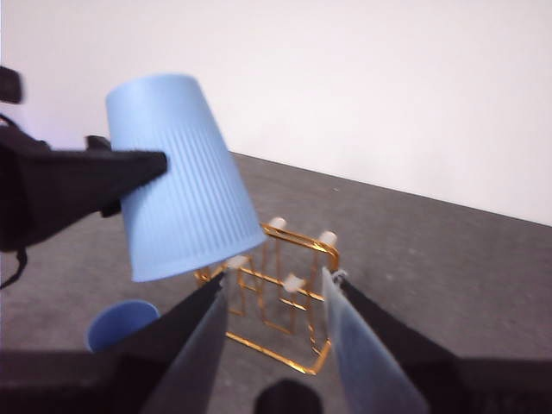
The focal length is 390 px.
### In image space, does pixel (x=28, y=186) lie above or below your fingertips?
above

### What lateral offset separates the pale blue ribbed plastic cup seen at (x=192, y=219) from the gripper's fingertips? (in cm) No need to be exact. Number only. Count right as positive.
-5

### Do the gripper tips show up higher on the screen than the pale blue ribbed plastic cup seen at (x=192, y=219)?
no

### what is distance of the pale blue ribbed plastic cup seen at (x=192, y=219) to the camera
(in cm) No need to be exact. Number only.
20

